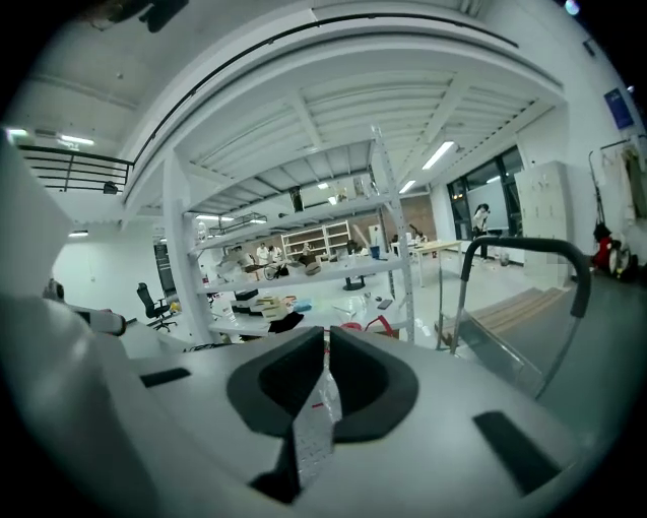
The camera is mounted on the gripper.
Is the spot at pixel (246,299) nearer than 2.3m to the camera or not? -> yes
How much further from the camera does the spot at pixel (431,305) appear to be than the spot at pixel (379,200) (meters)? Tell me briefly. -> Approximately 1.19m.
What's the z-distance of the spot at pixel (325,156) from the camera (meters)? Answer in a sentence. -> It's about 1.02m away.
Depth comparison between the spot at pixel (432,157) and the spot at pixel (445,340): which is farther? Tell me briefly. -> Farther: the spot at pixel (432,157)
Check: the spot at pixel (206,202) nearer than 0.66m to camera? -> no
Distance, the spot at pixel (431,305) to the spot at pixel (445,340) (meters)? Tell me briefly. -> About 0.94m.
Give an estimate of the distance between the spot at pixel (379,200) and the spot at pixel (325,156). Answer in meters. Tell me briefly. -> 0.55m
